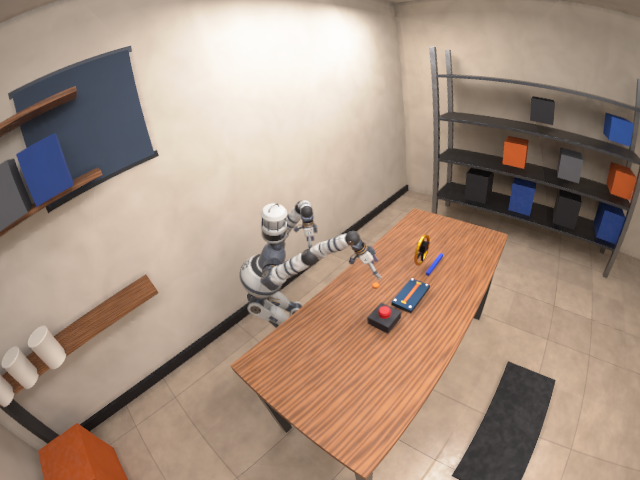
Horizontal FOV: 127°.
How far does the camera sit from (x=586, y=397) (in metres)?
1.284

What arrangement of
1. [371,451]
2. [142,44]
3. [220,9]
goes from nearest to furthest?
[371,451], [142,44], [220,9]

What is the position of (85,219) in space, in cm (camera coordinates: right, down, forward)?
(-150.2, -13.1, 142.8)

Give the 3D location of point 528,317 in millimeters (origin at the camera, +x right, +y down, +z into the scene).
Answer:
(1885, 701, 2082)

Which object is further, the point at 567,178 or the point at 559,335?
the point at 567,178

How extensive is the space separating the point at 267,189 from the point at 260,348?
1549 millimetres

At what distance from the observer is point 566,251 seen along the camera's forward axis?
2.658m

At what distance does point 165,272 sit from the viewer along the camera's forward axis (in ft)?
6.502

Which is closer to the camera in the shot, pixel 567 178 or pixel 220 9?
pixel 220 9

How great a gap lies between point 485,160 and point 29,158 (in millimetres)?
4050

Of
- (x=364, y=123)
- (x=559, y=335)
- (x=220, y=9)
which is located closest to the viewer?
(x=220, y=9)

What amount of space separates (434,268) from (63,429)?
10.619ft

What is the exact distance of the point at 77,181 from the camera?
3.834ft

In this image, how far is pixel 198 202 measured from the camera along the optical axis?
2.048m

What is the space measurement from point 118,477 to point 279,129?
10.141 feet

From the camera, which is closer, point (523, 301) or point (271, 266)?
point (271, 266)

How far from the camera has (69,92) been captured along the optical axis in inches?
37.44

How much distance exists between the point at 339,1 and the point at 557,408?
13.743 feet

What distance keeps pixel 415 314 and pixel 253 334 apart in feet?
5.335

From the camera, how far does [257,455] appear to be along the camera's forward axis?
1527 millimetres

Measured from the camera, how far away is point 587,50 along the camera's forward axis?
170.9 centimetres

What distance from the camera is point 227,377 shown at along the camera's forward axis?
6.896 feet

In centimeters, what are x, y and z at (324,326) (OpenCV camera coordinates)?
(2.2, 42.9, 139.4)
